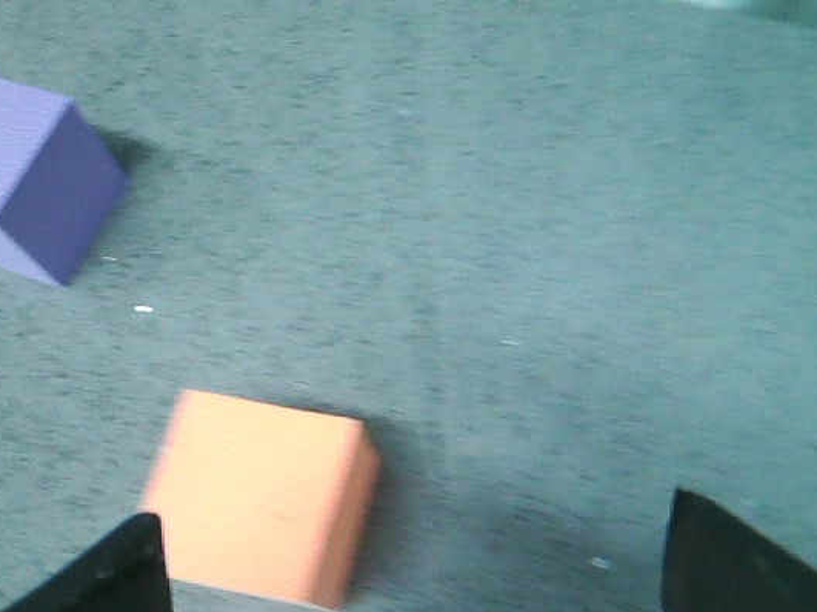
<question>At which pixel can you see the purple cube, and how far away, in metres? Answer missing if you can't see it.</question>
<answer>17,171, 0.286 m</answer>
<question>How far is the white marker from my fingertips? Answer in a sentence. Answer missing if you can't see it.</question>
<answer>missing</answer>
